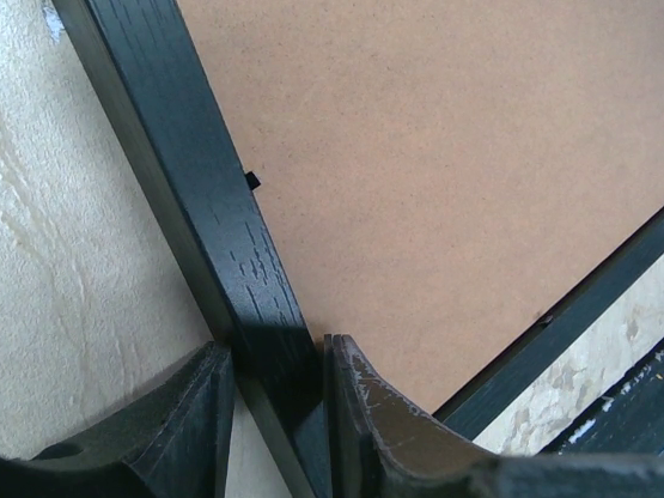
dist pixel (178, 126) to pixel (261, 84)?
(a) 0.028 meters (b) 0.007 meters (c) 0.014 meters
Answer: a
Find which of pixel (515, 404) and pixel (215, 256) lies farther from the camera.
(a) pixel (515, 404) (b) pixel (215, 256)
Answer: a
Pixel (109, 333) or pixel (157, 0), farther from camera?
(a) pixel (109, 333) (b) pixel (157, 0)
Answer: a
